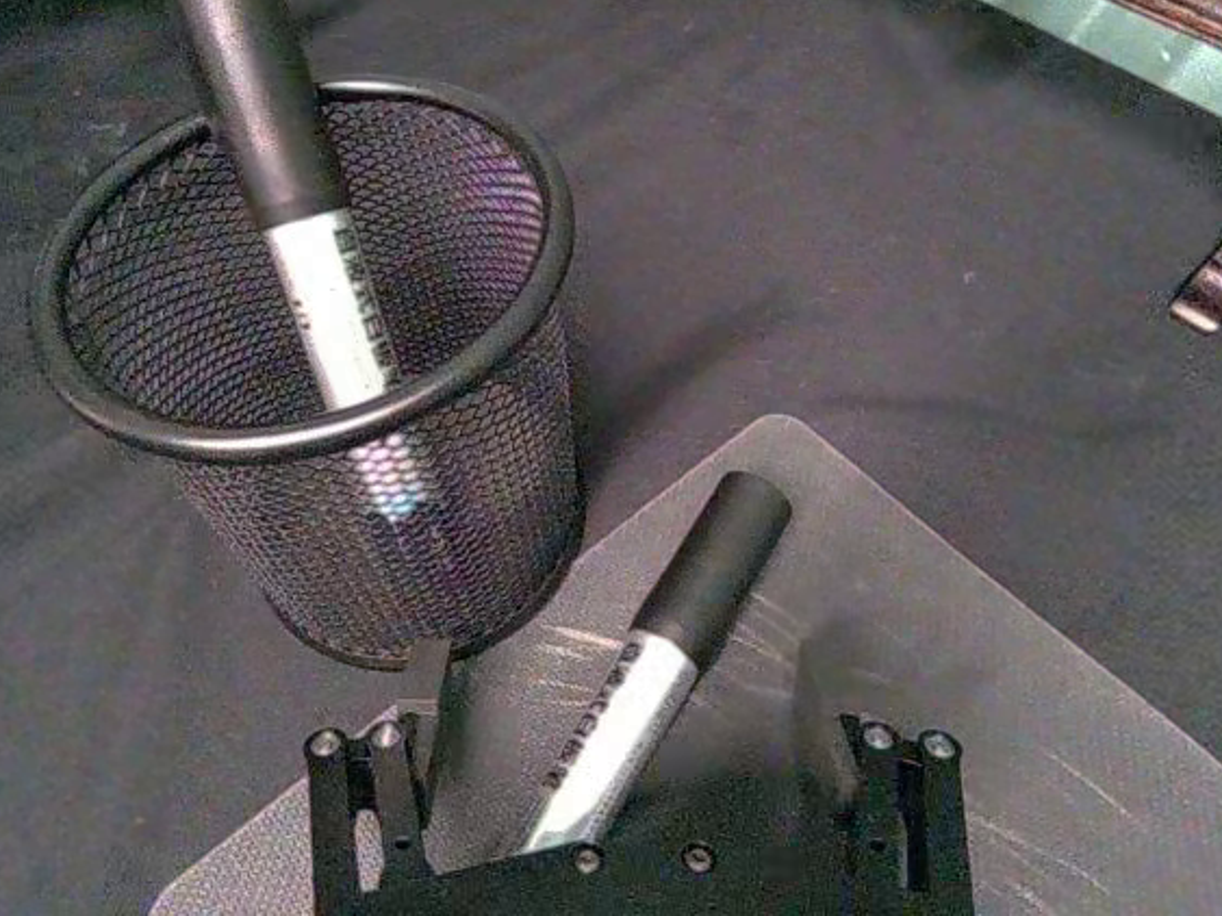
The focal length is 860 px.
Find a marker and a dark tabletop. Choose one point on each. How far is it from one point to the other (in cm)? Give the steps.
Marker: pixel (663, 645), depth ≈ 17.8 cm
Dark tabletop: pixel (873, 202), depth ≈ 27.9 cm
Gap in the image plane ≈ 13.9 cm
Depth gap = 27.9 − 17.8 = 10.1 cm
Straight-line distance = √(gap in the image plane² + depth gap²) = √(13.9² + 10.1²) = 17.2 cm
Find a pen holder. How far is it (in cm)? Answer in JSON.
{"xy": [439, 524], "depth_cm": 14.9}
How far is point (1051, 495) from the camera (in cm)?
21.6
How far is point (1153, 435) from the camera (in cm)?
22.6
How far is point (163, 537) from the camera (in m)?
0.214
